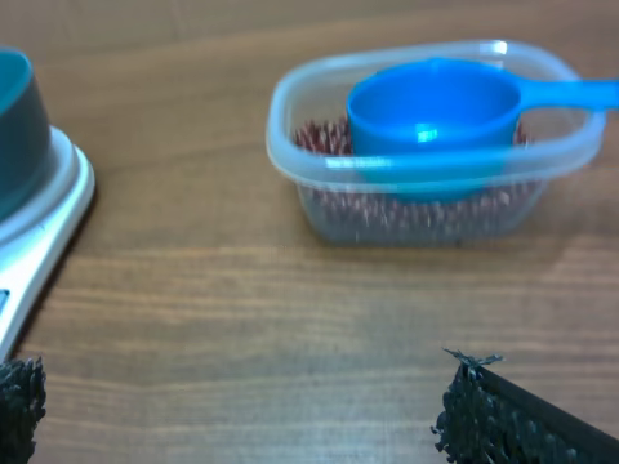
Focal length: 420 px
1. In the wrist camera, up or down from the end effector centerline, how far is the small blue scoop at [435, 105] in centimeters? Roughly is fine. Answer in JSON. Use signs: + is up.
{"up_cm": 3}
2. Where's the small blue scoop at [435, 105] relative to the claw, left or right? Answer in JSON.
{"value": "right"}
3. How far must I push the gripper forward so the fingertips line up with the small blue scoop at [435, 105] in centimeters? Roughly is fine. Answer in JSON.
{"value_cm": 20}
